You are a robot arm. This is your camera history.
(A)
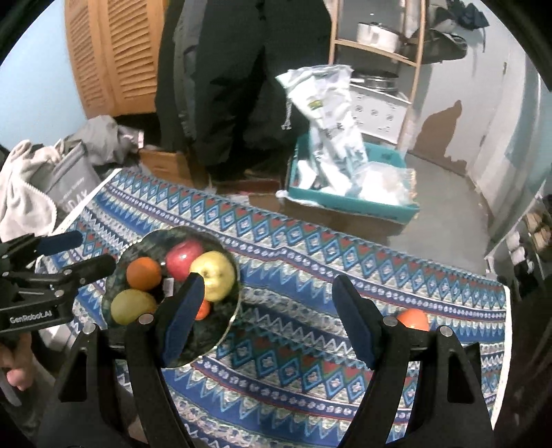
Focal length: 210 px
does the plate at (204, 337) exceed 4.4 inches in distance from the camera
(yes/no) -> yes
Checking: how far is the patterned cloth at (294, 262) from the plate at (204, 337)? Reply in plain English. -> From the patterned cloth at (294, 262) to the plate at (204, 337) it is 7 inches.
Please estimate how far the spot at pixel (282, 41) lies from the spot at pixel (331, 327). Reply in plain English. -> Taking depth into account, the spot at pixel (282, 41) and the spot at pixel (331, 327) are 25 inches apart.
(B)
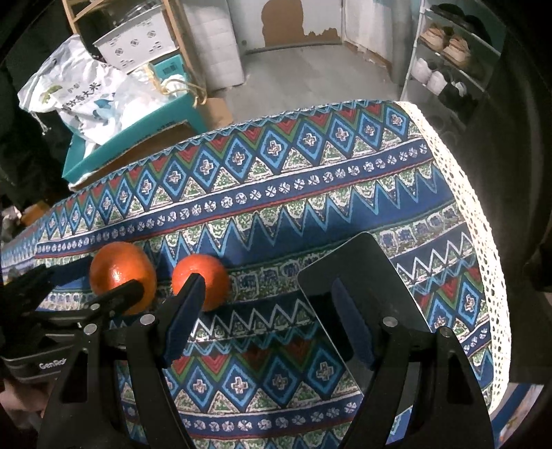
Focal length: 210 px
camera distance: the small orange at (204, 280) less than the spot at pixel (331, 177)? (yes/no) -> yes
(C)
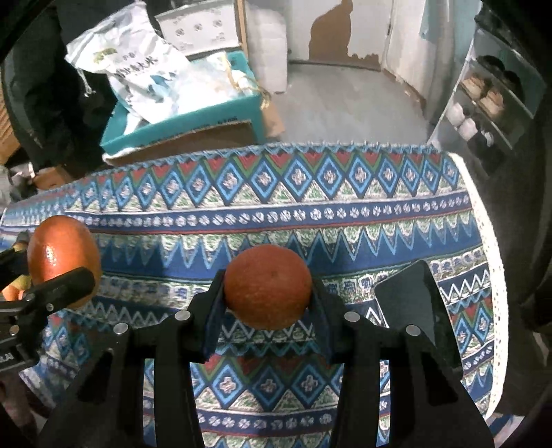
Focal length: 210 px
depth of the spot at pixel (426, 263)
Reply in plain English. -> The z-distance from the camera to the spot at pixel (426, 263) is 7 inches.
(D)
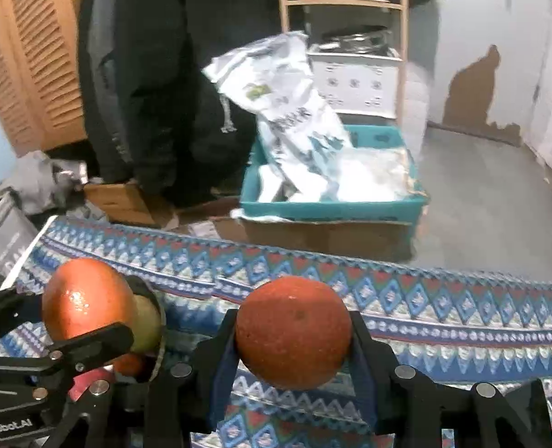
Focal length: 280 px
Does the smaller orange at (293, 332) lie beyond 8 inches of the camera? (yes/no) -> no
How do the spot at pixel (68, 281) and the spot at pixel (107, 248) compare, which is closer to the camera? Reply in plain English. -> Depth-wise, of the spot at pixel (68, 281) and the spot at pixel (107, 248), the nearer is the spot at pixel (68, 281).
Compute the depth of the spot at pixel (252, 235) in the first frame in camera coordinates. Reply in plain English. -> The spot at pixel (252, 235) in the first frame lies at roughly 15 inches from the camera.
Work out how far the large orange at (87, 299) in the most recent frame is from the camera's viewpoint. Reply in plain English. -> Along the camera's viewing axis, the large orange at (87, 299) in the most recent frame is 5 inches out.
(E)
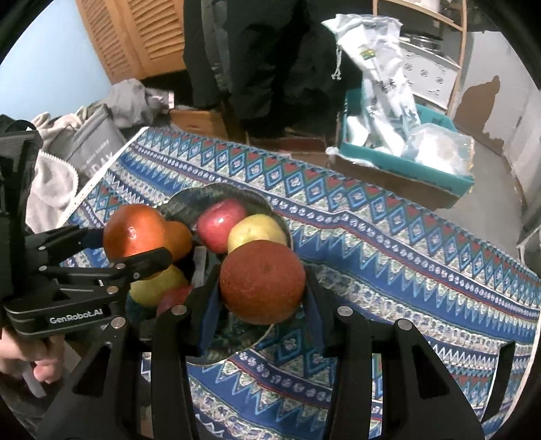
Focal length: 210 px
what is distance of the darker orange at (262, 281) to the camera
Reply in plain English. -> The range from the camera to the darker orange at (262, 281) is 4 inches.
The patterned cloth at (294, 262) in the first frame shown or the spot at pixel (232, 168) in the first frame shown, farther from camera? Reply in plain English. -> Comparing the patterned cloth at (294, 262) in the first frame shown with the spot at pixel (232, 168) in the first frame shown, the object at greater depth is the spot at pixel (232, 168) in the first frame shown.
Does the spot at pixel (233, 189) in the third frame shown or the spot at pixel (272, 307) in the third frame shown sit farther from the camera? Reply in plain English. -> Of the spot at pixel (233, 189) in the third frame shown and the spot at pixel (272, 307) in the third frame shown, the one sitting further away is the spot at pixel (233, 189) in the third frame shown.
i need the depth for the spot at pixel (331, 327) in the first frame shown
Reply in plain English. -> The estimated depth of the spot at pixel (331, 327) in the first frame shown from the camera is 11 inches.
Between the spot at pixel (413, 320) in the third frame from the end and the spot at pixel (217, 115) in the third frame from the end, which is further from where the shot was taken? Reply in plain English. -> Looking at the spot at pixel (217, 115) in the third frame from the end and the spot at pixel (413, 320) in the third frame from the end, the one further back is the spot at pixel (217, 115) in the third frame from the end.
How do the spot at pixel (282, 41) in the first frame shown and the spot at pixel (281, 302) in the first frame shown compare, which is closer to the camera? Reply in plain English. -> Looking at the spot at pixel (282, 41) in the first frame shown and the spot at pixel (281, 302) in the first frame shown, what sits nearer the lens is the spot at pixel (281, 302) in the first frame shown.
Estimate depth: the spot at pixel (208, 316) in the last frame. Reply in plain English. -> From the look of it, the spot at pixel (208, 316) in the last frame is 3 inches from the camera.
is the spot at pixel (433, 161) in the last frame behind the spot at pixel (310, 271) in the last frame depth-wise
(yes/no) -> yes
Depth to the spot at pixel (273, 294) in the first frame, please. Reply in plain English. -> From the look of it, the spot at pixel (273, 294) in the first frame is 12 inches from the camera.
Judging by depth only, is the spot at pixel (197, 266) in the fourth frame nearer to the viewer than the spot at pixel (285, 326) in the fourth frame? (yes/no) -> no
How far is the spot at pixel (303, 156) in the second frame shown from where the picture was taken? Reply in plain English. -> The spot at pixel (303, 156) in the second frame shown lies at roughly 8 inches from the camera.
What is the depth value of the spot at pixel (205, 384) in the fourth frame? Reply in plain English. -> The z-distance from the camera to the spot at pixel (205, 384) in the fourth frame is 3 inches.
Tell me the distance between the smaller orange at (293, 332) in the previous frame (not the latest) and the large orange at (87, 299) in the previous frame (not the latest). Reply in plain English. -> The 3D distance between the smaller orange at (293, 332) in the previous frame (not the latest) and the large orange at (87, 299) in the previous frame (not the latest) comes to 4 inches.
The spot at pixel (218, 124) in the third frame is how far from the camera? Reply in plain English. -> In camera coordinates, the spot at pixel (218, 124) in the third frame has a depth of 15 inches.
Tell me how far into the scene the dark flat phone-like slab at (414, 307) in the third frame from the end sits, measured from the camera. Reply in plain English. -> The distance between the camera and the dark flat phone-like slab at (414, 307) in the third frame from the end comes out to 6 inches.
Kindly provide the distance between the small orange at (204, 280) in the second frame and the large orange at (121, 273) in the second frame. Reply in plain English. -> Measured in 3D, the distance from the small orange at (204, 280) in the second frame to the large orange at (121, 273) in the second frame is 4 inches.
